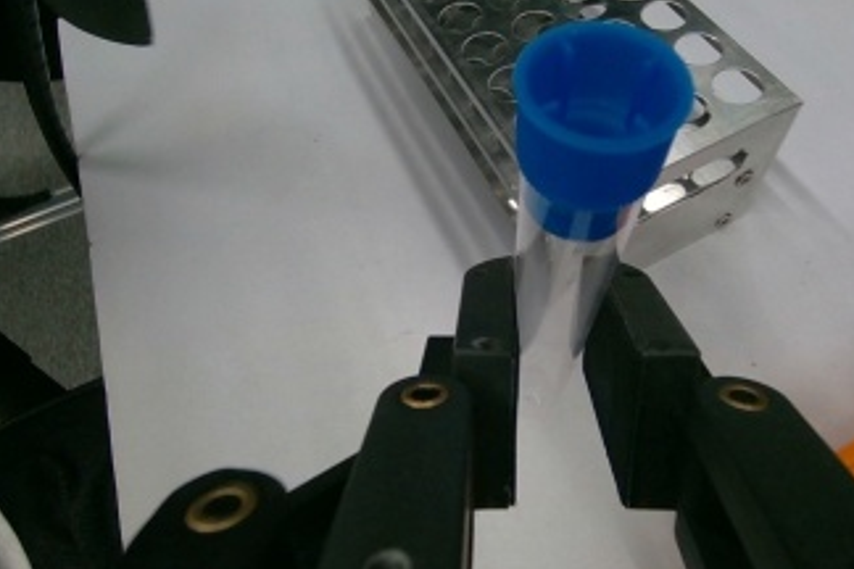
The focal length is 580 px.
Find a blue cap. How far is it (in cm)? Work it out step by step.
Pixel: (602, 88)
Edges: (603, 25), (603, 235)
Size in the image = 235 - 25 = 210 px
True size ≈ 2.0 cm
Depth = focal length · true size / size in the image = 580 · 2.0 / 210 = 5.5 cm
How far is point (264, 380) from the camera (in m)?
0.251
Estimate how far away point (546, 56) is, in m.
0.054
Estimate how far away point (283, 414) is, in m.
0.243
